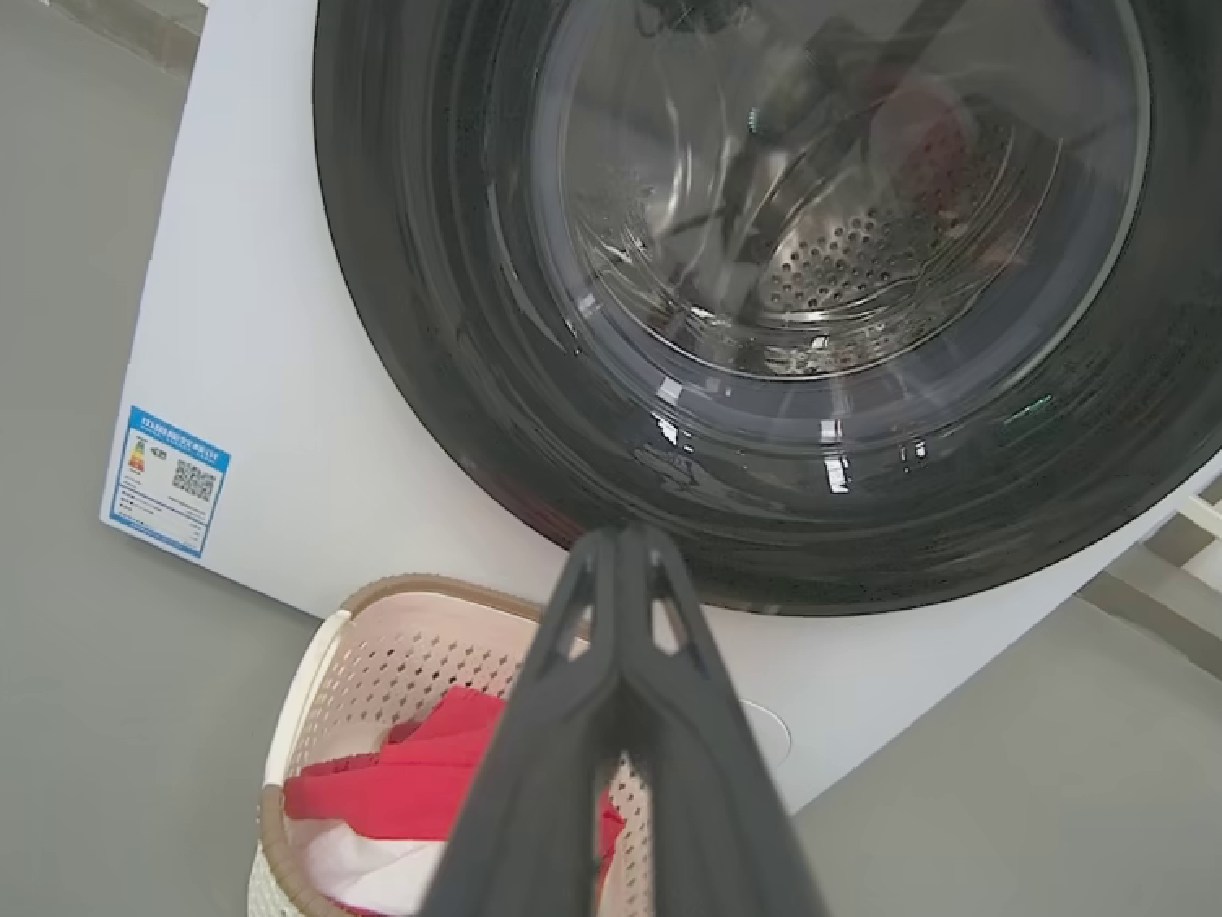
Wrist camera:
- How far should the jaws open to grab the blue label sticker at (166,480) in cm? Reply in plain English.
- 6.6 cm, roughly.
